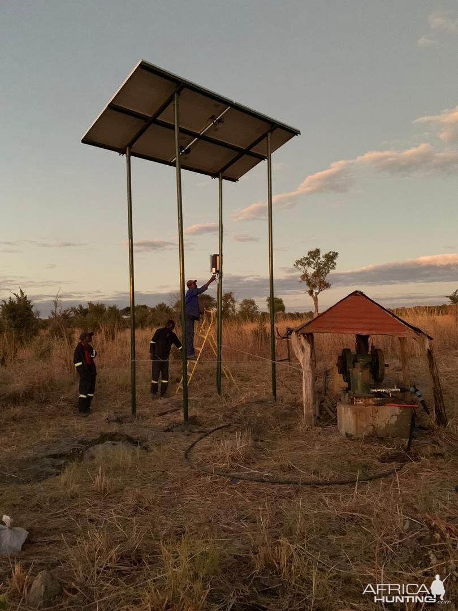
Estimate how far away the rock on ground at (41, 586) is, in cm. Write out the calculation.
Edges: (43, 569), (43, 606)
Actual size ≈ 22.1 cm
Size in pixels = 606 - 569 = 37 px
Focal length ≈ 420 px
Depth = focal length * actual size / size in pixels = 420 * 22.1 / 37 = 250.9 cm
